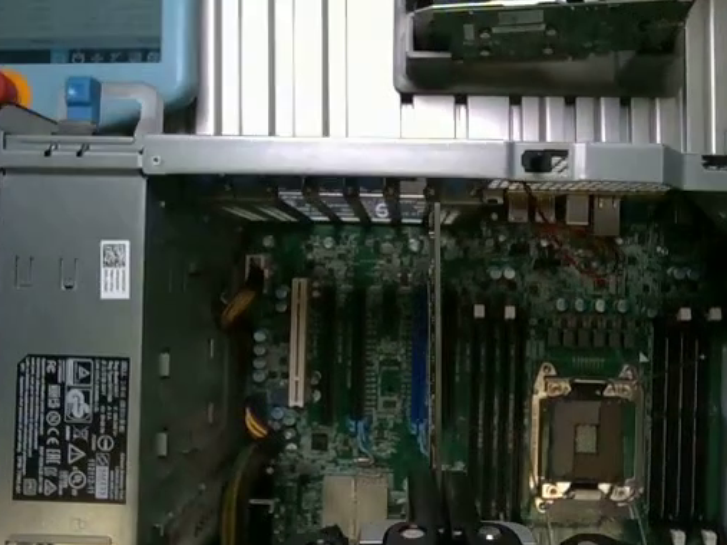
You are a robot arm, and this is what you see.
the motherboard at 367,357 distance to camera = 15 in
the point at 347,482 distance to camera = 15 in
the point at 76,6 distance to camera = 16 in
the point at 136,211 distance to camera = 10 in
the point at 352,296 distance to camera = 15 in
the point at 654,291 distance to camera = 15 in
